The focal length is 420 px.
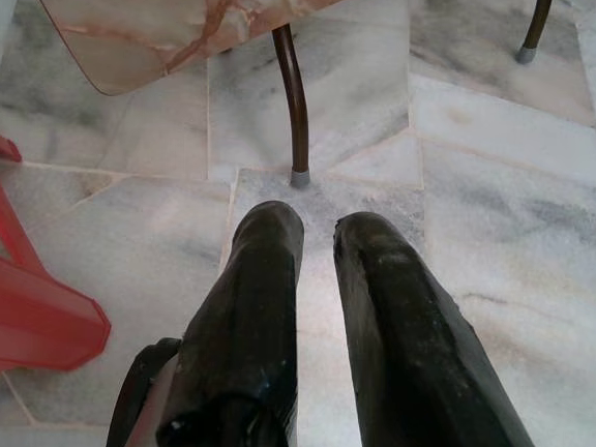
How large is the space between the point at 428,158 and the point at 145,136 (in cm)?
43.6

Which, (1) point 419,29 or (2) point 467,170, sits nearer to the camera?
(2) point 467,170

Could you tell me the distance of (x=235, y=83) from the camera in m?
0.67

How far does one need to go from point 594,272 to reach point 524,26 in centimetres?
48.4

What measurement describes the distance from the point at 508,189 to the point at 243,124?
1.384 feet

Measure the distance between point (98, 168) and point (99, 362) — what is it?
27.1cm

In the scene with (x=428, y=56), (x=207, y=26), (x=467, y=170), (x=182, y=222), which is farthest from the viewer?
(x=428, y=56)

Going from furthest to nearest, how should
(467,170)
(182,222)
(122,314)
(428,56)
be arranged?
1. (428,56)
2. (467,170)
3. (182,222)
4. (122,314)

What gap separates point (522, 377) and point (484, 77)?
49.6cm

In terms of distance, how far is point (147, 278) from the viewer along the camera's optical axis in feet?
1.78

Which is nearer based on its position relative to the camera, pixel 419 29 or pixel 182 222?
pixel 182 222

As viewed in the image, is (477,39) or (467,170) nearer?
(467,170)

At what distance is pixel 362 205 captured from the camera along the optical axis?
2.008 feet

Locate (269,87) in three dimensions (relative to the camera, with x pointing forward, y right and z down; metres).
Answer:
(0.674, -0.047, -0.221)

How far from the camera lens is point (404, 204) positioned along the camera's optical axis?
0.62m

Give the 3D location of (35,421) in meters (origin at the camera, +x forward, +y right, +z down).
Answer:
(0.464, -0.293, 0.221)

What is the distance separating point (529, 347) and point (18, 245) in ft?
2.06

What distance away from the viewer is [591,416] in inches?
21.02

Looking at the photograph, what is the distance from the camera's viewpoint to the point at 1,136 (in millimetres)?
570

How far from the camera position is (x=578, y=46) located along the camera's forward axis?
79.0 cm

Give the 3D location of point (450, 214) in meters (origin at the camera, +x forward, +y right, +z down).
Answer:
(0.621, 0.225, -0.013)

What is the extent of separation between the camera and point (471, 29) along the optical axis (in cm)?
77.9

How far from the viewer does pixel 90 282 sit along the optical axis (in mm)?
534
